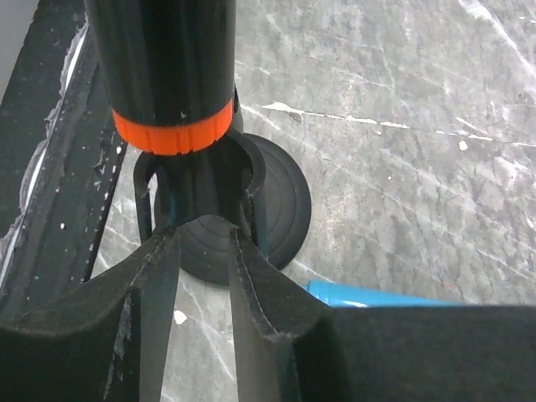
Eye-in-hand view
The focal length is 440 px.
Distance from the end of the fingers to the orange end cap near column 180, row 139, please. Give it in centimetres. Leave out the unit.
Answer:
5.2
